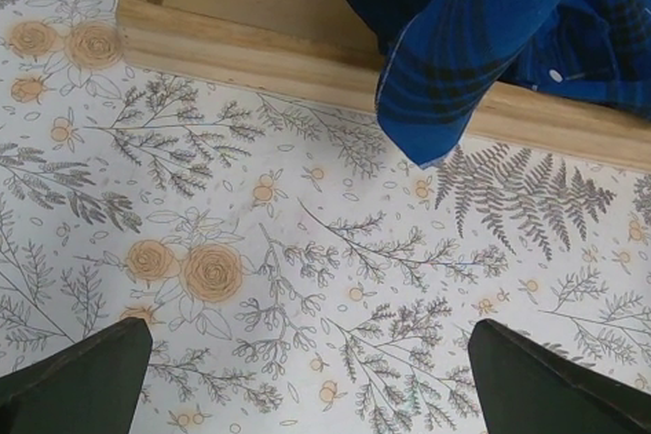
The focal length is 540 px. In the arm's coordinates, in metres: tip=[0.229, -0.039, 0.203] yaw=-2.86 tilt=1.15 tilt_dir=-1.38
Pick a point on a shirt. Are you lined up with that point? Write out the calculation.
Shirt: pixel (545, 8)
Going straight down, the gripper lands at: (252, 374)
Offset right in the image ≈ 0.076 m
Offset up in the image ≈ 0.107 m
Image right, in the arm's axes = (cos(yaw), sin(yaw)) = (cos(-2.86), sin(-2.86)) = (-0.961, -0.278)
Image up, in the arm's axes = (-sin(yaw), cos(yaw)) = (0.278, -0.961)
Move = offset right × image right + offset up × image up = 0.076 × (-0.961, -0.278) + 0.107 × (0.278, -0.961) = (-0.043, -0.124) m
Goal = tip + move = (0.229, -0.039) + (-0.043, -0.124) = (0.186, -0.163) m
Length of the move = √((-0.043)² + (-0.124)²) = 0.131 m
Lined up (within 0.02 m)? 0.131 ≥ 0.02, so no
